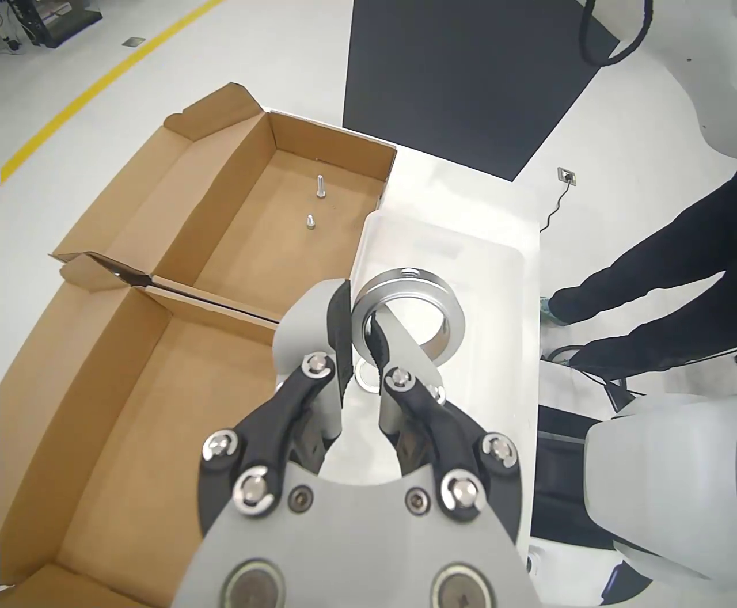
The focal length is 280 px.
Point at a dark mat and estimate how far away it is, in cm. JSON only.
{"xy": [477, 80], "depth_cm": 83.1}
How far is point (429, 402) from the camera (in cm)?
8.4
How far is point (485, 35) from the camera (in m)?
0.721
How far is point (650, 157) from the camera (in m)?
1.951
